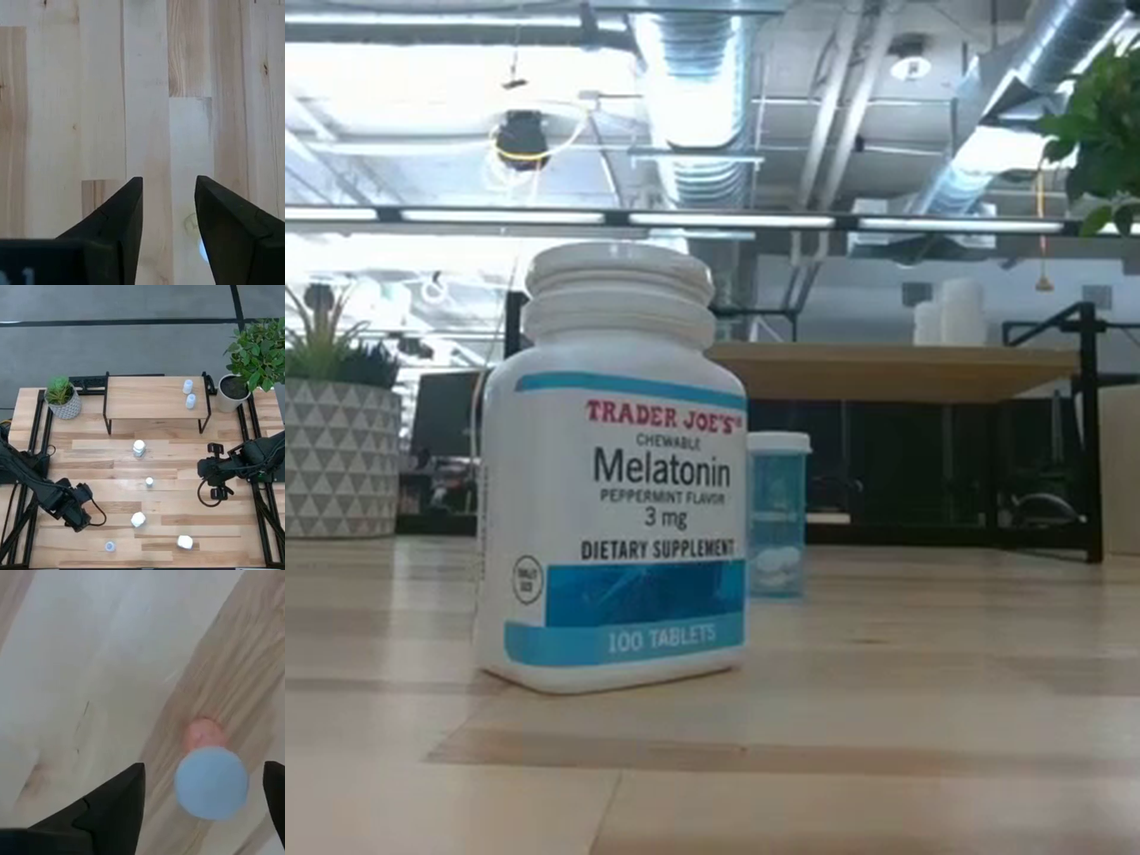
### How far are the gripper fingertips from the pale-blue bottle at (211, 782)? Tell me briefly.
Roughly 0.5 in.

